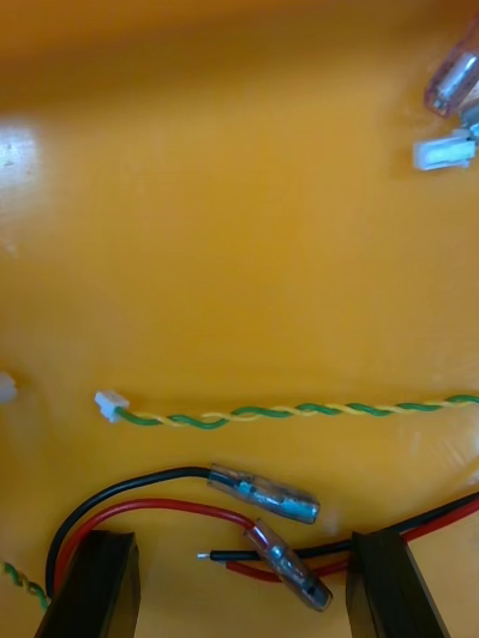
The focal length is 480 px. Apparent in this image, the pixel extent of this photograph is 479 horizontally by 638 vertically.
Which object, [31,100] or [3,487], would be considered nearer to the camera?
[31,100]

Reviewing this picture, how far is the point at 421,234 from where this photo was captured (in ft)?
0.27

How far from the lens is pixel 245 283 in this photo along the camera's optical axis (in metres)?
0.09

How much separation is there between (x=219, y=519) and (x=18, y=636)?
0.188 ft

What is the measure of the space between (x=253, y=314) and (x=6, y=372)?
0.158 ft

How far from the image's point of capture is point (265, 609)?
10.7cm

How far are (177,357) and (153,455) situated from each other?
22mm

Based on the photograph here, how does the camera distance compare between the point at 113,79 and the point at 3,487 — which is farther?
the point at 3,487

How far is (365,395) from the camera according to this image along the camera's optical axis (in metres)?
0.09

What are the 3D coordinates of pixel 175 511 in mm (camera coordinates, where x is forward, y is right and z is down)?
(100, -13, 40)

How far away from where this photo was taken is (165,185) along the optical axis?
8.0 centimetres

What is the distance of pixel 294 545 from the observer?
0.335ft

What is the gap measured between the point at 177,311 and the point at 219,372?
14 millimetres

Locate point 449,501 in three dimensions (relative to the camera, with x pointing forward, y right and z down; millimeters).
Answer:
(99, 44, 39)

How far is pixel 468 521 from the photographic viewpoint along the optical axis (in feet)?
0.33

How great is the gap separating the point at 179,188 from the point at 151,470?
2.21 inches

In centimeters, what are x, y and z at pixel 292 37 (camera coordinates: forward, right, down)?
(7.4, 0.8, -4.4)

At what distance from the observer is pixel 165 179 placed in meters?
0.08

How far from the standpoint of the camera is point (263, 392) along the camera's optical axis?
9.1cm
